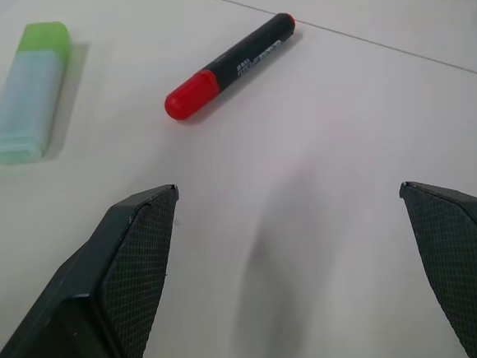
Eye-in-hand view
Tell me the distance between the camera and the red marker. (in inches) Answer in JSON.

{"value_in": 7.8}

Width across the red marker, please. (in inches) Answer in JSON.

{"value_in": 0.7}

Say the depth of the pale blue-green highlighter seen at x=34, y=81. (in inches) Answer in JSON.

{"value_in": 7.4}

